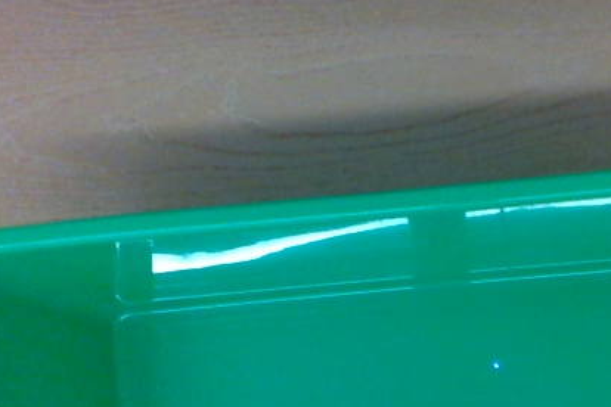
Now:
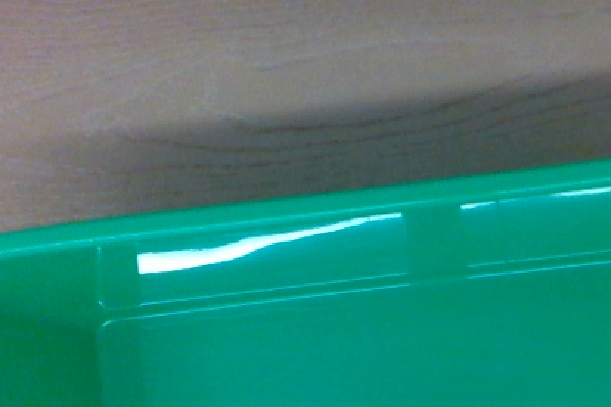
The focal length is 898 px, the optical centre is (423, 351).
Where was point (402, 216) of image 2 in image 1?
[408, 221]
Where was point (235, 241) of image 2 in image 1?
[248, 241]
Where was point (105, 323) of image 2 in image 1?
[122, 317]
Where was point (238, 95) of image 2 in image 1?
[255, 100]
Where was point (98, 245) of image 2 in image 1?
[117, 241]
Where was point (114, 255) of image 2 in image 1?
[132, 251]
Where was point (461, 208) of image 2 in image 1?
[466, 215]
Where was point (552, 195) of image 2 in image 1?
[556, 204]
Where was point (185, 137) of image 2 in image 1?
[203, 140]
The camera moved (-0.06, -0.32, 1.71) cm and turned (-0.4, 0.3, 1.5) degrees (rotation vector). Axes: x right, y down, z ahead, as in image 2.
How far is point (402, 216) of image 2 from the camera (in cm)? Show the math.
In image 1: (408, 221)
Lens distortion: small
Corrected for the turn = (408, 221) rotated by (0.4, -0.3, -1.5) degrees = (400, 215)
Shift in x = 400 - 402 = -2 px, too small to triangulate
Depth: about 39.5 cm
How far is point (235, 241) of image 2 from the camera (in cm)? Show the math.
In image 1: (248, 241)
Lens distortion: small
Corrected for the turn = (248, 241) rotated by (0.4, -0.3, -1.5) degrees = (240, 239)
Shift in x = 240 - 235 = 5 px, too small to triangulate
Depth: about 40.5 cm
